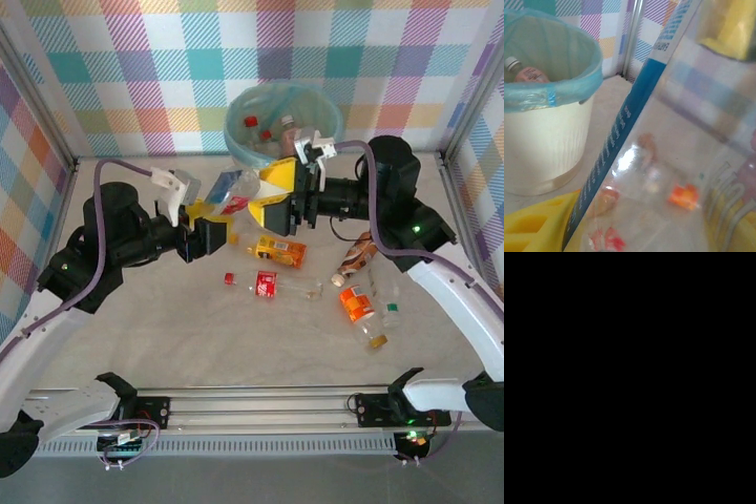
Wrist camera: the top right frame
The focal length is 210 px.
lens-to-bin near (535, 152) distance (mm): 358
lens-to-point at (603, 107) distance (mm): 745
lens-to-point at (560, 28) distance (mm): 436
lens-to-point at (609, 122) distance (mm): 694
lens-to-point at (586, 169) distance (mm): 544
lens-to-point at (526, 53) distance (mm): 468
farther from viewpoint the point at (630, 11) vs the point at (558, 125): point at (630, 11)
